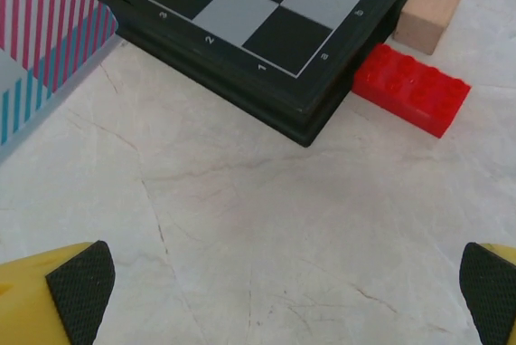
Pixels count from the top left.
Sliding the wooden cube @ (427, 16) over to the red Lego brick @ (411, 88) would move it in the image in this vertical direction: down.
To reach the horizontal middle of the picture, the red Lego brick @ (411, 88) must slide left.
the way the wooden cube @ (427, 16) has to move sideways to be horizontally centred in the shot: left.
